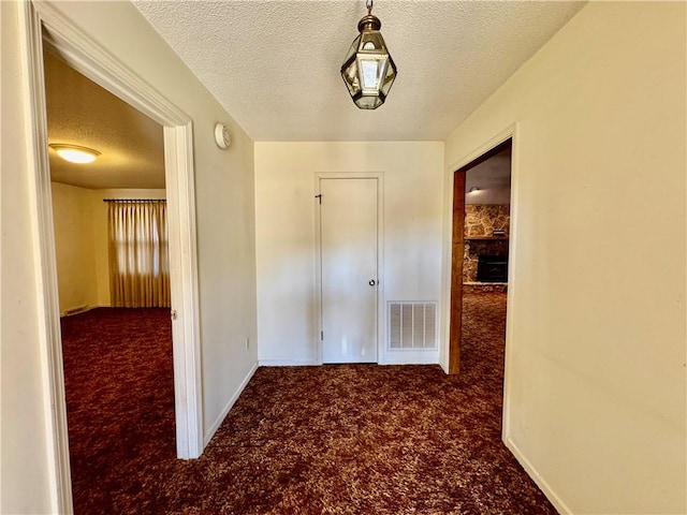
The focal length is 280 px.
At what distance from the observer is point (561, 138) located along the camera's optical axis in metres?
1.31

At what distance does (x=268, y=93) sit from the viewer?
1.88 metres

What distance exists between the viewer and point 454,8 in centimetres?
118

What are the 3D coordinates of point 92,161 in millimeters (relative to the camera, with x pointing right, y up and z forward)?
(-3108, 1191, 3445)

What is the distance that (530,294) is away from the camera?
155cm

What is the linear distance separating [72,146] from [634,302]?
446 cm

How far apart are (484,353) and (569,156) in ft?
8.57

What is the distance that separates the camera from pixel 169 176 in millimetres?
1594

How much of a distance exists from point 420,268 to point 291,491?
214 centimetres

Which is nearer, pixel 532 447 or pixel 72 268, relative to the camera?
pixel 532 447

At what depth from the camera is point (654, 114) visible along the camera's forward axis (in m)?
0.92

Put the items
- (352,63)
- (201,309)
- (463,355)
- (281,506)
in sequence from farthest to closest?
(463,355) > (201,309) > (281,506) > (352,63)

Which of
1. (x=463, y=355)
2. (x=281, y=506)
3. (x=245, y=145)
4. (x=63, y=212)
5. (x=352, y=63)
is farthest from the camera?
(x=63, y=212)

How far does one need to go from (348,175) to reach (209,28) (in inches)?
67.8

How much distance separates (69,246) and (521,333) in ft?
21.9

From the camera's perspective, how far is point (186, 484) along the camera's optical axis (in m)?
1.52

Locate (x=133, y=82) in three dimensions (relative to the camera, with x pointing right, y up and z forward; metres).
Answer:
(-0.91, 0.76, 1.20)

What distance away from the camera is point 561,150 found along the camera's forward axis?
4.29 feet

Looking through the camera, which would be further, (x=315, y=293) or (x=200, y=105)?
(x=315, y=293)

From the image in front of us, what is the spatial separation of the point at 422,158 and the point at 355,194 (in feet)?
2.55

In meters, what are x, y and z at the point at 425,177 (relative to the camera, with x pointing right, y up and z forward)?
(0.85, 0.83, 2.88)

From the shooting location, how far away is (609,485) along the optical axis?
1.10 metres

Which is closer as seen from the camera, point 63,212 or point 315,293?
point 315,293
